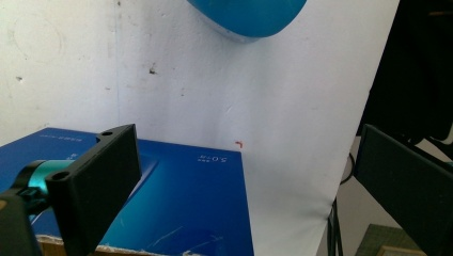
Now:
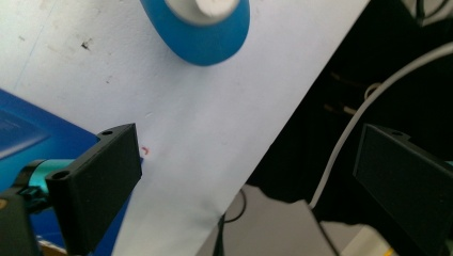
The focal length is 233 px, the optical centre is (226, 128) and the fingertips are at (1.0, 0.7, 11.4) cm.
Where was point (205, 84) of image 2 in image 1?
[272, 56]
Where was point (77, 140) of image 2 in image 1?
[180, 157]
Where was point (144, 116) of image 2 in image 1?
[226, 112]
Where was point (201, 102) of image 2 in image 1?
[275, 76]
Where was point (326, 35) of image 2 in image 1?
out of view
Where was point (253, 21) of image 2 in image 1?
out of view
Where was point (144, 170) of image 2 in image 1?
[245, 162]
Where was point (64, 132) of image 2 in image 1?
[168, 153]
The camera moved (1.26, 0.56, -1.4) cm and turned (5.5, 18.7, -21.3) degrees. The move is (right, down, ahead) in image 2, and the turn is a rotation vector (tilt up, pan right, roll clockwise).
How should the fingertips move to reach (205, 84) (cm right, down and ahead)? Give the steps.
In image 1: (272, 56)
Lens distortion: small
Without the rotation = (272, 56) rotated by (-5.5, -18.7, 21.3) degrees = (215, 88)
Parallax in x = 215 - 205 = 10 px
Pixels from centre = 215 - 226 = -11 px
Depth = (focal length × move right - pixels from centre × move ahead) / parallax = (233 × 1.26 - (-11) × (-1.4)) / 10 = (293.58 - 15.4) / 10 = 278.18 / 10 = 27.8 cm
Right of the camera = (x - centre x) × depth / focal length = (205 - 226) × 27.8 / 233 = -2.5 cm
Down from the camera = (y - centre y) × depth / focal length = (84 - 128) × 27.8 / 233 = -5.2 cm
Offset = (right, down, depth) - fingertips = (-2.5, -5.2, 27.8) - (1.0, 0.7, 11.4) = (-3.5, -5.9, 16.4) cm
If I closed now, would that point be between the fingertips? no
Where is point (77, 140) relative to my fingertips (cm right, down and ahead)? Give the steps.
In image 1: (180, 157)
Lens distortion: small
Without the rotation = (180, 157) rotated by (-5.5, -18.7, 21.3) degrees = (79, 148)
Parallax in y = 148 - 140 = 8 px, too small to triangulate
Depth ≈ 24.3 cm
Right of the camera ≈ -15.7 cm
Down from the camera ≈ 1.3 cm
Offset = (right, down, depth) - fingertips = (-15.7, 1.3, 24.3) - (1.0, 0.7, 11.4) = (-16.7, 0.6, 12.9) cm
If I closed now, would that point be between the fingertips? no
